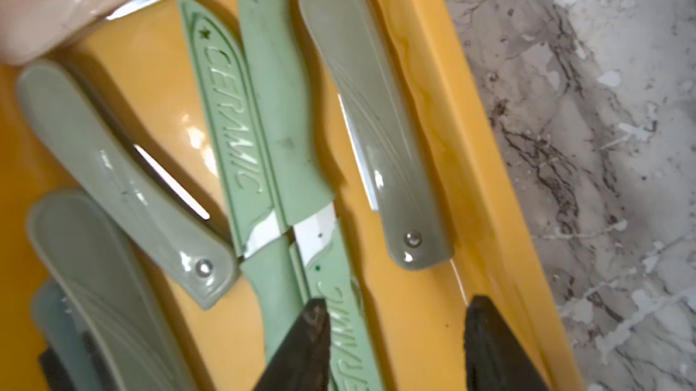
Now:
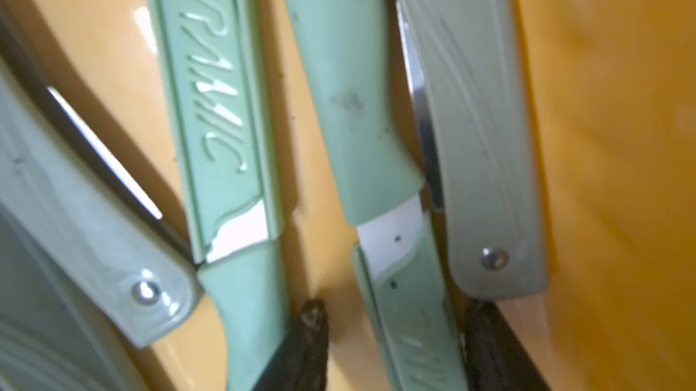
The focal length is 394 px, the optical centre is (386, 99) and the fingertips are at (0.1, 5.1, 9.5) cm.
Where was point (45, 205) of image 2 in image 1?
[141, 219]
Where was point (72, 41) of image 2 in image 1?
[154, 126]
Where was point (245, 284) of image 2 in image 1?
[268, 266]
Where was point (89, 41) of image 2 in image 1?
[165, 124]
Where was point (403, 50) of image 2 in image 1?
[339, 110]
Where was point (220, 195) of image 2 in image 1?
[248, 208]
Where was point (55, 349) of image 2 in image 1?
[133, 326]
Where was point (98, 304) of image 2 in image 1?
[172, 282]
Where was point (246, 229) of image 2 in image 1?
[267, 230]
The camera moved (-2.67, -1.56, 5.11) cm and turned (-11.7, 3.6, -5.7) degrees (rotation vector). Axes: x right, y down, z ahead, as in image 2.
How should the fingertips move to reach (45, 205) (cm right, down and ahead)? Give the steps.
Same point in image 1: (141, 219)
Lens distortion: small, but non-square pixels can throw off triangulation
Estimated depth ~ 7.7 cm
Right of the camera ~ -6.7 cm
Down from the camera ~ 1.9 cm
From the fingertips = (right, down, depth) - fingertips = (-6.7, 1.9, 7.7) - (0.1, 5.1, 9.5) = (-6.8, -3.2, -1.8) cm
Between the fingers? no
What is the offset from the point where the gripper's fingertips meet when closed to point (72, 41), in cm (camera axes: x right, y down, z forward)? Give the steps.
Same point in image 1: (154, 126)
Lens distortion: small
With the camera's turn undone = (154, 126) rotated by (11.7, -3.6, 5.7) degrees = (118, 19)
Parallax in x = 118 - 72 = 46 px
Pixels from centre = 118 - 386 = -268 px
Depth = (focal length * move right - pixels from centre * move ahead) / parallax = (394 * (-2.67) - (-268) * 5.11) / 46 = (-1051.98 - (-1369.48)) / 46 = 317.5 / 46 = 6.9 cm
Right of the camera = (x - centre x) * depth / focal length = (72 - 386) * 6.9 / 394 = -5.5 cm
Down from the camera = (y - centre y) * depth / focal length = (41 - 99) * 6.9 / 394 = -1.0 cm
From the fingertips = (right, down, depth) - fingertips = (-5.5, -1.0, 6.9) - (0.1, 5.1, 9.5) = (-5.6, -6.1, -2.6) cm
Between the fingers? no
